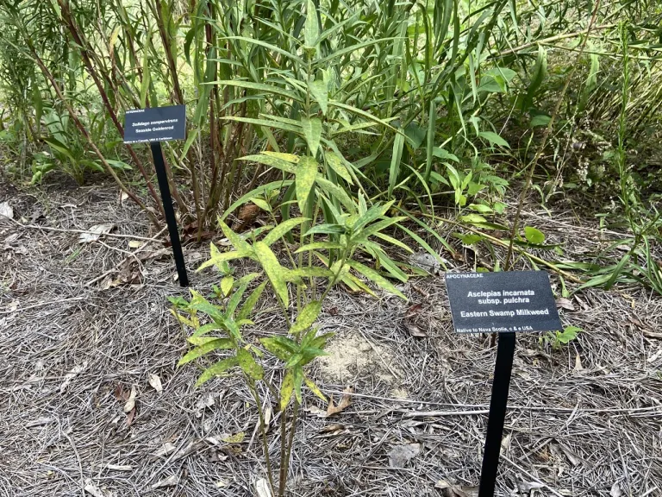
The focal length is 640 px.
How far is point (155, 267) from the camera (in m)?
1.452
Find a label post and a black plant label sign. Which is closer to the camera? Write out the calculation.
Label post: at (155, 135), depth ≈ 124.4 cm
Black plant label sign: at (502, 302), depth ≈ 81.0 cm
Comparison: 81.0 < 124.4
Closer: black plant label sign
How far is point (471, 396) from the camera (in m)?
1.112
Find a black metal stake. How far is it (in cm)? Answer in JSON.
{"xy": [170, 212], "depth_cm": 129.5}
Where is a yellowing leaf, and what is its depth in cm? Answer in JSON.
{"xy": [273, 271], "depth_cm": 80.7}
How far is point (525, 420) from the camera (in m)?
1.068
